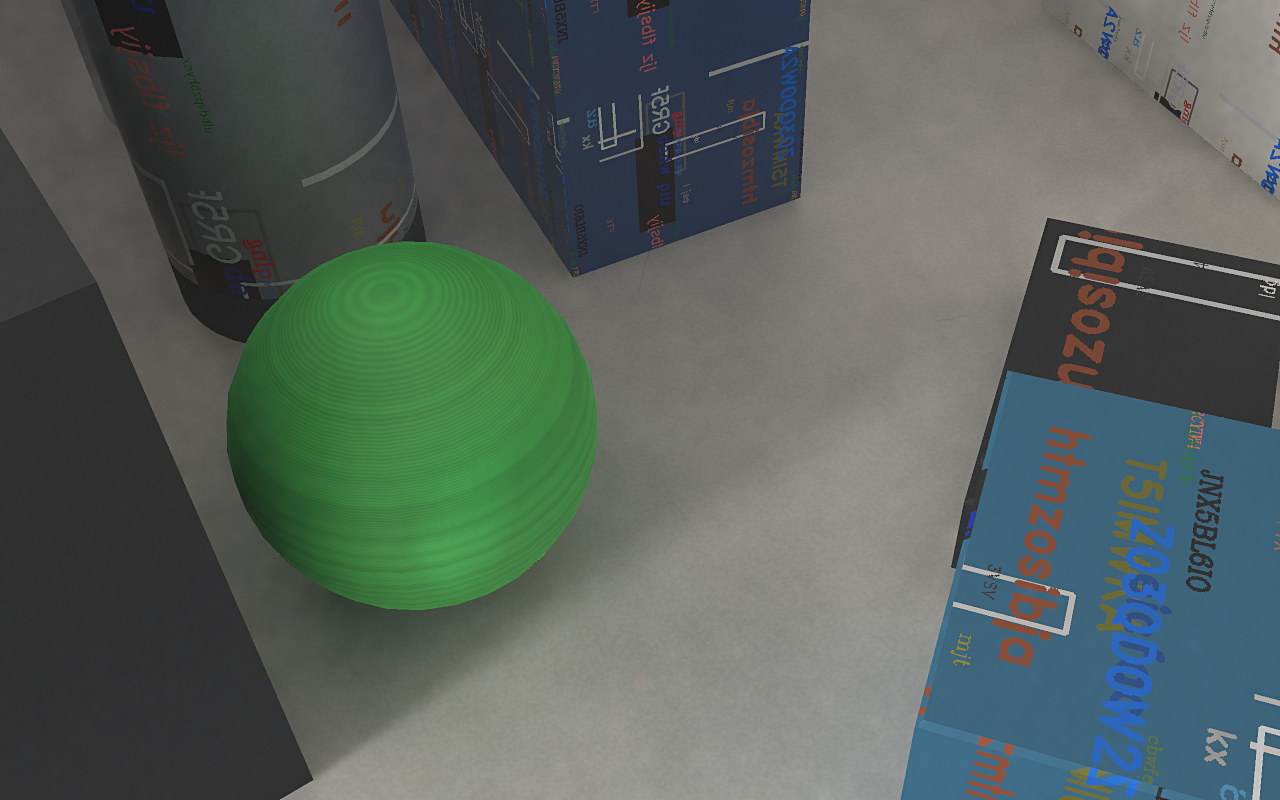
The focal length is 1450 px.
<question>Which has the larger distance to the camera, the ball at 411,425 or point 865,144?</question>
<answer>point 865,144</answer>
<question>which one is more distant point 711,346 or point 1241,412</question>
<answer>point 711,346</answer>
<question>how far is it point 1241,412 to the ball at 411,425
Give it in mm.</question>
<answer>156 mm</answer>
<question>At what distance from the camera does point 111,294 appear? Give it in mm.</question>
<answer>342 mm</answer>
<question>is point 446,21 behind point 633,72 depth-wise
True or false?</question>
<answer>true</answer>
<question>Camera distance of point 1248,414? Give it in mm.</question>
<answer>275 mm</answer>
